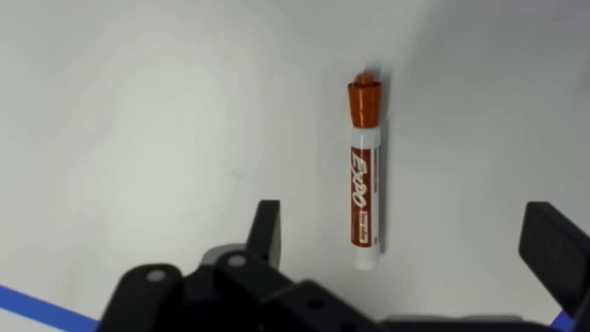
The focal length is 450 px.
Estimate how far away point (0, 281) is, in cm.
33.9
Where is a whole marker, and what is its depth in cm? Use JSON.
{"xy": [363, 189], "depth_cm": 26.9}
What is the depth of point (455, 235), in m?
0.28
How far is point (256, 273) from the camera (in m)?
0.11
